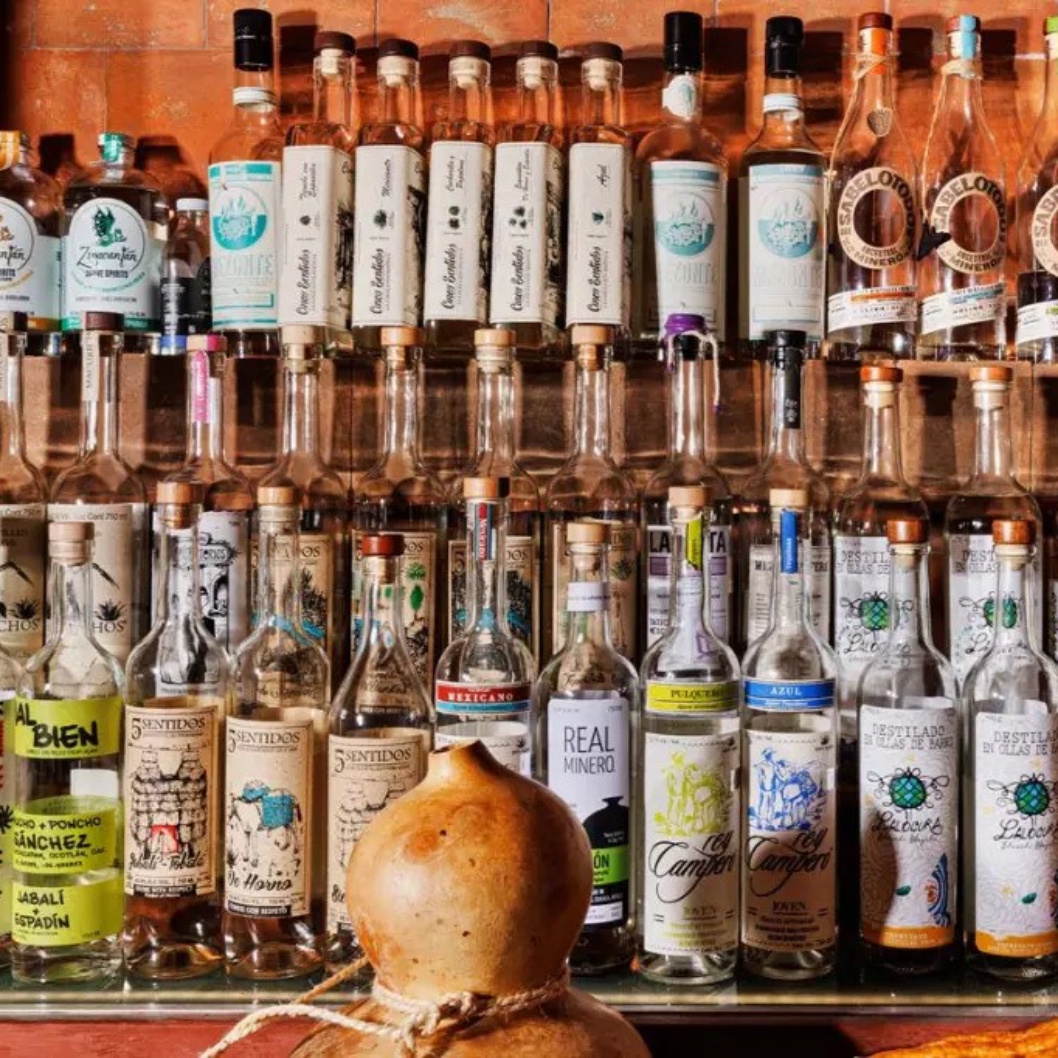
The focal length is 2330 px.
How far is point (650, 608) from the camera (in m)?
1.587
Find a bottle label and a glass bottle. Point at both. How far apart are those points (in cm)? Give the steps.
Bottle label: at (1019, 832), depth ≈ 146.2 cm
Glass bottle: at (688, 773), depth ≈ 146.2 cm
Offset in the image plane ≈ 21.2 cm
Depth offset = 146.2 − 146.2 = 0.0 cm
Total distance = √(offset in the image plane² + depth offset²) = √(21.2² + 0.0²) = 21.2 cm
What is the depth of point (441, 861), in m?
1.213
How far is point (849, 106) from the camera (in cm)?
171.4
